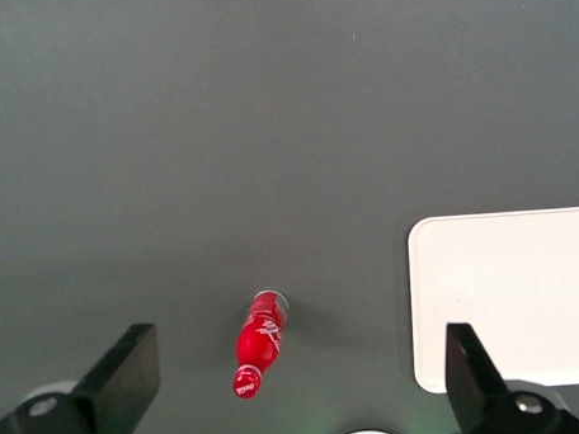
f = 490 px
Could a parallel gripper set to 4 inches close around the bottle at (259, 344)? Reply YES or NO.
YES
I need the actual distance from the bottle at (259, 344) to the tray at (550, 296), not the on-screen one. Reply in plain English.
As the crow flies, the bottle at (259, 344) to the tray at (550, 296) is 16.2 inches.
